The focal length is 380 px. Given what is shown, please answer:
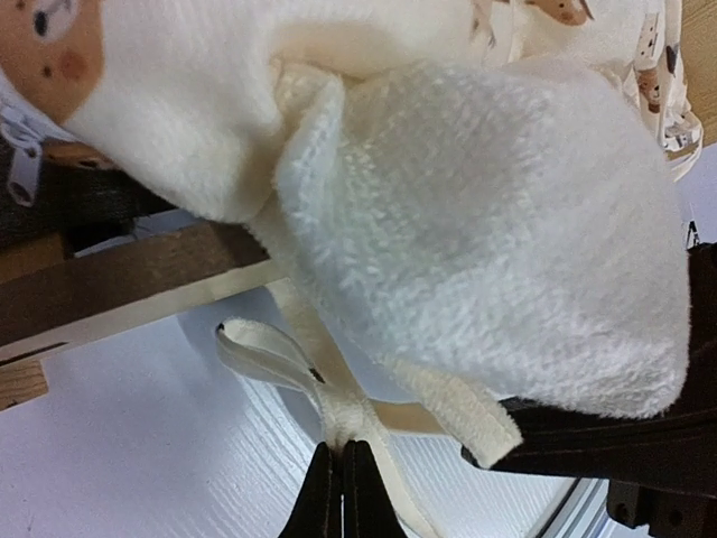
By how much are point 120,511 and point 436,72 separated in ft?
0.576

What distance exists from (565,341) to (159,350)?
5.45 inches

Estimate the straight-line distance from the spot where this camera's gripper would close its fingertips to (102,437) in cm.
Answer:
10.0

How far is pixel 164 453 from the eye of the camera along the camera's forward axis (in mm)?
127

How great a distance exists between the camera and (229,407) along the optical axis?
14.4cm

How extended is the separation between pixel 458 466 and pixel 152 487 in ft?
0.510

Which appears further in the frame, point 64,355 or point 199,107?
point 64,355

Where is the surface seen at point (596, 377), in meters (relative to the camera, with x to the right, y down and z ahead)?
(0.051, 0.023, 0.064)

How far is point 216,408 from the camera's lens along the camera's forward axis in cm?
14.1

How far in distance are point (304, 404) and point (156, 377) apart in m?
0.063

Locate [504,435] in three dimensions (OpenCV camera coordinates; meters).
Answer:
(0.032, 0.035, 0.068)

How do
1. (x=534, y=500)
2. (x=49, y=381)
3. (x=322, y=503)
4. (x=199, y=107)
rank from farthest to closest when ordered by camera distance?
1. (x=534, y=500)
2. (x=49, y=381)
3. (x=322, y=503)
4. (x=199, y=107)

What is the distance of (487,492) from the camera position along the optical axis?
0.625 ft

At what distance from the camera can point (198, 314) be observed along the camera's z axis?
0.147 meters

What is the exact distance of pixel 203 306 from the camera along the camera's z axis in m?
0.148

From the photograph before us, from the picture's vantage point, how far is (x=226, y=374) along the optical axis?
0.146 m

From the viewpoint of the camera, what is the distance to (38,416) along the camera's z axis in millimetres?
107

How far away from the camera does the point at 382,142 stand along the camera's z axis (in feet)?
0.148

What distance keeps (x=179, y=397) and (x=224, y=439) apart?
25 millimetres

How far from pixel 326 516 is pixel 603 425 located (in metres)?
0.067

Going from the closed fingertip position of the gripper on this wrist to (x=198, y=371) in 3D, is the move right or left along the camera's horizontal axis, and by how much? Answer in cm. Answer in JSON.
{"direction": "left", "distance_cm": 6.0}

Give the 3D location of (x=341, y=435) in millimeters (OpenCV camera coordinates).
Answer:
(-2, 43, 88)

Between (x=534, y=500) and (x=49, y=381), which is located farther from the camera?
(x=534, y=500)

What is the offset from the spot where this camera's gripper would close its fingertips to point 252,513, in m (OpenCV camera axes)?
(-0.040, 0.055, 0.043)

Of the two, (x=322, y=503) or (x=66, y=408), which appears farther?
(x=66, y=408)

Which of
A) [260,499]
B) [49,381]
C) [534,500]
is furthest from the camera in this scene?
[534,500]

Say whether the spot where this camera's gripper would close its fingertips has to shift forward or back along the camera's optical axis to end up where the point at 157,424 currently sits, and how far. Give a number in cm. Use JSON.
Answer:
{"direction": "forward", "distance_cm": 3.6}
